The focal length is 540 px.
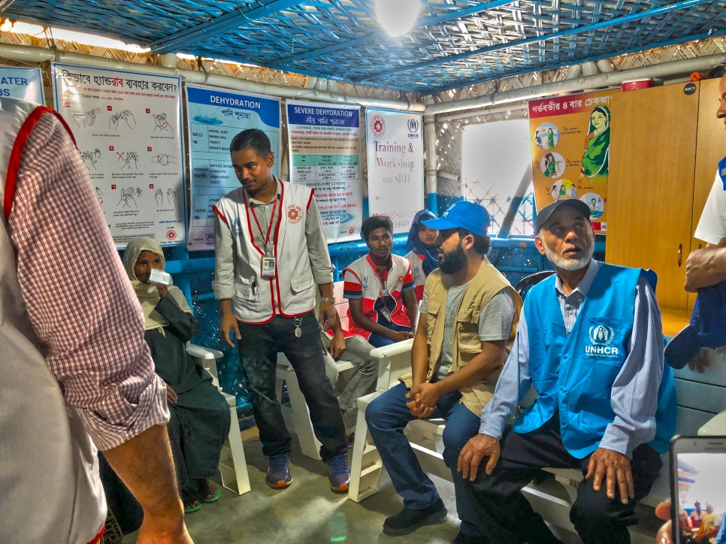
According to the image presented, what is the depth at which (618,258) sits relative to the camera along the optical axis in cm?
381

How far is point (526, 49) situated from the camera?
3842mm

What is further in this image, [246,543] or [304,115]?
[304,115]

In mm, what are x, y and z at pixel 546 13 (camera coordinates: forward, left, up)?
(3045, -1032, 1454)

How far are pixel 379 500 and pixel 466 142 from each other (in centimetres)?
353

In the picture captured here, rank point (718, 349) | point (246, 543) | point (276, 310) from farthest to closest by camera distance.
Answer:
point (276, 310), point (246, 543), point (718, 349)

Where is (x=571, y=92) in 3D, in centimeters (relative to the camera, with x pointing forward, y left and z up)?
(439, -169, 146)

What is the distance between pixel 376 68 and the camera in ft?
13.9

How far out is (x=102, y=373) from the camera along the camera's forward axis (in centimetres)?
81

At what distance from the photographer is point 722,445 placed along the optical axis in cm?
108

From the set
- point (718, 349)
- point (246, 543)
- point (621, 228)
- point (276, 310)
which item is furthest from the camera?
point (621, 228)

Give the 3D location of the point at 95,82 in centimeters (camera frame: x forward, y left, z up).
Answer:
(318, 157, 111)

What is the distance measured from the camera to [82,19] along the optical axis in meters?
2.94

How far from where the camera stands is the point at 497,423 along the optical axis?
232 centimetres

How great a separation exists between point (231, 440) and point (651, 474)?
213 cm

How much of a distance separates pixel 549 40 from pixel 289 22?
5.76 ft

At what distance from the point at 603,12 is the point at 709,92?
891mm

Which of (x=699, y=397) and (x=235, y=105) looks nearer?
(x=699, y=397)

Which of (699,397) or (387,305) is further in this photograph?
(387,305)

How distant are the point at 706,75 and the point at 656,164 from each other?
770 mm

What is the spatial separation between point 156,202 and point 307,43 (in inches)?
55.7

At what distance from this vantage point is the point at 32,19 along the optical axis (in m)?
2.95

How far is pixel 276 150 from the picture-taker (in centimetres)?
416
